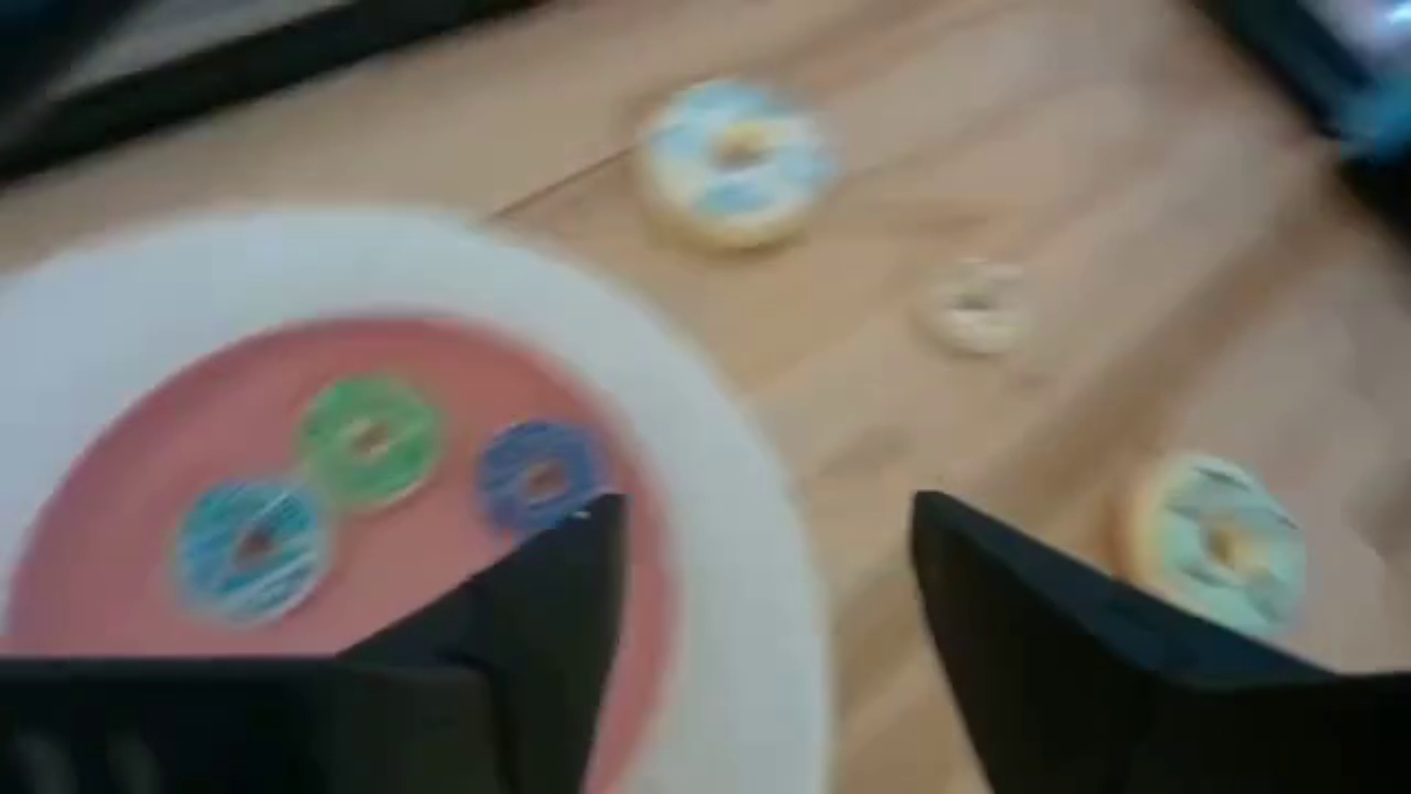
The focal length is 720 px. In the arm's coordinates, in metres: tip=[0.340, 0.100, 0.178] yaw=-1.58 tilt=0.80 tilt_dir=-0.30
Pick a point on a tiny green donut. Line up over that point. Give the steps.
Tiny green donut: pixel (369, 428)
Where the gripper would land: (606, 636)
Gap right in the image ≈ -0.091 m
Gap up in the image ≈ 0.065 m
Image right, in the arm's axes = (cos(yaw), sin(yaw)) = (cos(-1.58), sin(-1.58)) = (-0.009, -1.000)
Image up, in the arm's axes = (-sin(yaw), cos(yaw)) = (1.000, -0.009)
Move = gap right * image right + gap up * image up = -0.091 * (-0.009, -1.000) + 0.065 * (1.000, -0.009) = (0.066, 0.090) m
Target = tip + move = (0.340, 0.100) + (0.066, 0.090) = (0.406, 0.190) m
Distance to move = sqrt(0.066^2 + 0.090^2) = 0.112 m
Already lined up (within 0.02 m)? 0.112 >= 0.02, so no
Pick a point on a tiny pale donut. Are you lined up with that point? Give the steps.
Tiny pale donut: pixel (737, 168)
Where the gripper would land: (606, 636)
Gap right in the image ≈ 0.040 m
Gap up in the image ≈ 0.195 m
Image right, in the arm's axes = (cos(yaw), sin(yaw)) = (cos(-1.58), sin(-1.58)) = (-0.009, -1.000)
Image up, in the arm's axes = (-sin(yaw), cos(yaw)) = (1.000, -0.009)
Move = gap right * image right + gap up * image up = 0.040 * (-0.009, -1.000) + 0.195 * (1.000, -0.009) = (0.195, -0.042) m
Target = tip + move = (0.340, 0.100) + (0.195, -0.042) = (0.535, 0.058) m
Distance to move = sqrt(0.195^2 + (-0.042)^2) = 0.199 m
Lined up (within 0.02 m)? 0.199 >= 0.02, so no
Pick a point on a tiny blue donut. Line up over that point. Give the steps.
Tiny blue donut: pixel (541, 477)
Where the gripper would land: (606, 636)
Gap right in the image ≈ -0.030 m
Gap up in the image ≈ 0.052 m
Image right, in the arm's axes = (cos(yaw), sin(yaw)) = (cos(-1.58), sin(-1.58)) = (-0.009, -1.000)
Image up, in the arm's axes = (-sin(yaw), cos(yaw)) = (1.000, -0.009)
Move = gap right * image right + gap up * image up = -0.030 * (-0.009, -1.000) + 0.052 * (1.000, -0.009) = (0.052, 0.030) m
Target = tip + move = (0.340, 0.100) + (0.052, 0.030) = (0.392, 0.130) m
Distance to move = sqrt(0.052^2 + 0.030^2) = 0.060 m
Already lined up (within 0.02 m)? 0.060 >= 0.02, so no
